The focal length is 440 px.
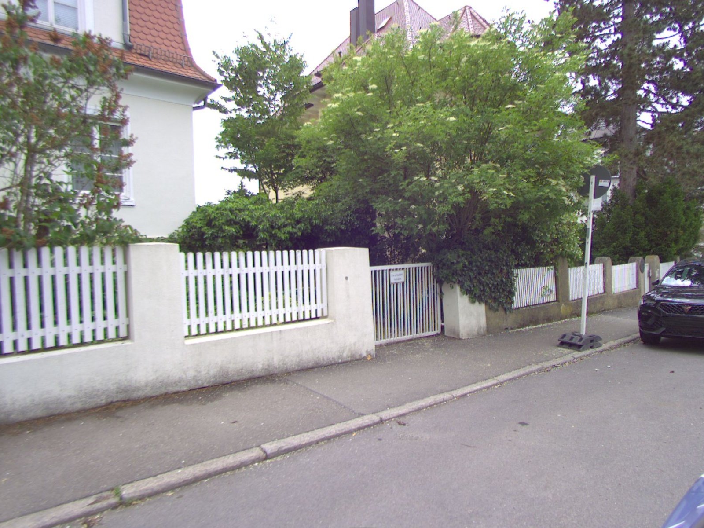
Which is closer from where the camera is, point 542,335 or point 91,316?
point 91,316

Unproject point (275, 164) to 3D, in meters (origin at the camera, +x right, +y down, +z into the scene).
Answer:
(-2.35, -2.96, 13.51)

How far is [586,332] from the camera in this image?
775cm

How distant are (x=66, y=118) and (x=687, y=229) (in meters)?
19.4

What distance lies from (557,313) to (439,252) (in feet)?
13.5

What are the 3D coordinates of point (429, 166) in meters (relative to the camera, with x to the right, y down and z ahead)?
(1.72, -2.07, 9.61)

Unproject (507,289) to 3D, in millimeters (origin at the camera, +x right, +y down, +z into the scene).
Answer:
(3268, 512, 9050)

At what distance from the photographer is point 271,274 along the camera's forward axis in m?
5.74

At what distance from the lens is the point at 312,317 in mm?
6710

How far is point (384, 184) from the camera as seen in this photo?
9.03 metres

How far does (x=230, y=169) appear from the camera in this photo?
1336cm

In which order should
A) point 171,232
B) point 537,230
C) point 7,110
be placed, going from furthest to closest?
1. point 171,232
2. point 537,230
3. point 7,110

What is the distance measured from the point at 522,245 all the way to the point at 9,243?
9.05 m

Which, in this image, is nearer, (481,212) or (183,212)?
(481,212)

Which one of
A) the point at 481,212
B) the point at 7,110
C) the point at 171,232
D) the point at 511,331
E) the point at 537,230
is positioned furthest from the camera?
the point at 171,232

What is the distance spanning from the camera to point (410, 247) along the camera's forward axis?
31.9ft

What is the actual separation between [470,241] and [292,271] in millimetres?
3813

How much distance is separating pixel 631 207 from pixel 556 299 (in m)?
9.08

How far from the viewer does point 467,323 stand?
8233 mm

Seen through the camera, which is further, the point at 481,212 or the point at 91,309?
the point at 481,212

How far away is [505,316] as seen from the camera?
356 inches

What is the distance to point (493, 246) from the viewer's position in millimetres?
8715

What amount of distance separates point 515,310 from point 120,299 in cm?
752
